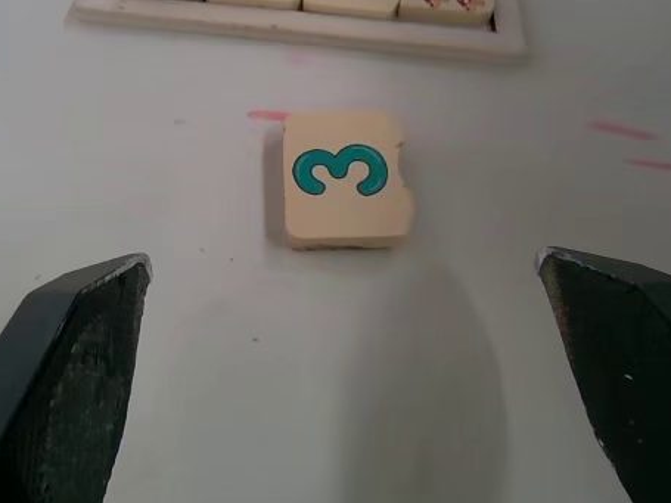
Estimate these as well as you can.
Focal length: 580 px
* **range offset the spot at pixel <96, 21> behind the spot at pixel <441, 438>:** 45 mm
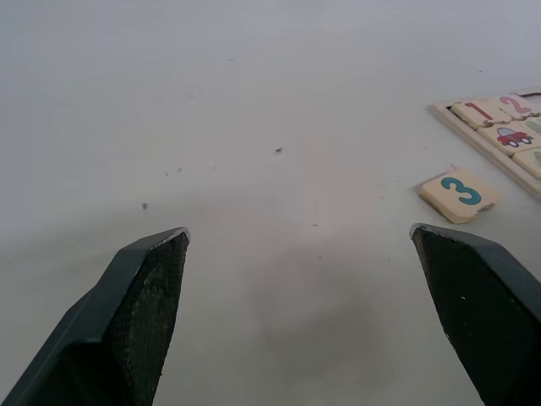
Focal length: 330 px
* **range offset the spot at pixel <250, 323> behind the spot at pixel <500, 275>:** 51 mm
